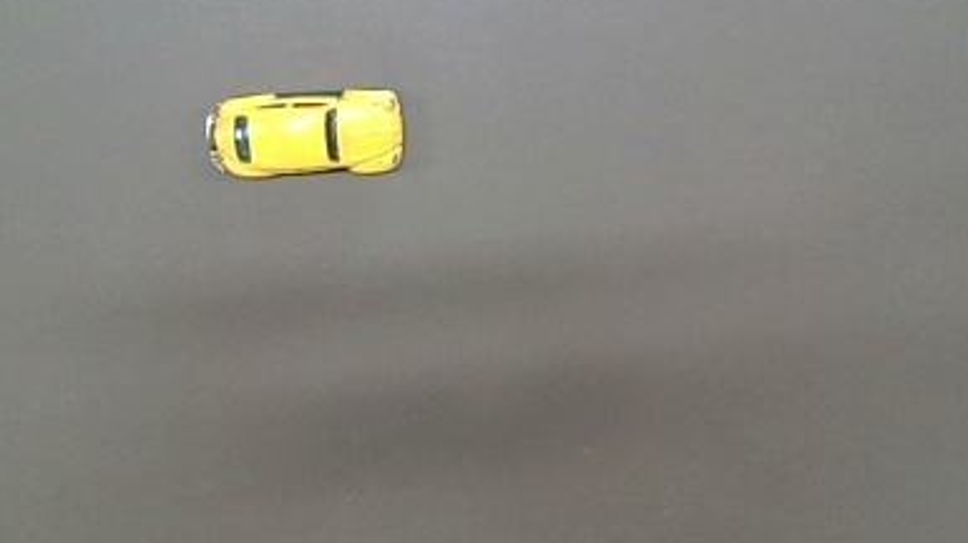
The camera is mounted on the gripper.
Input: Roughly how long would you say the car is in centimeters?
Output: Roughly 11.0 cm.
Input: gripper aperture needed for the car in centimeters?
Output: Something like 4.3 cm.
Input: I want to know how far the car is from the camera. [centimeters]
Output: It's roughly 53.8 cm from the lens.
